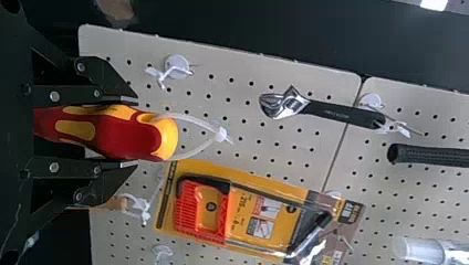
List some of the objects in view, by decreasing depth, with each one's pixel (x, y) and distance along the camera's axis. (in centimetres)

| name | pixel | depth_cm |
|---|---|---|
| white plastic hook | [334, 193] | 40.9 |
| white plastic hook | [177, 66] | 33.1 |
| yellow tool package | [207, 202] | 32.9 |

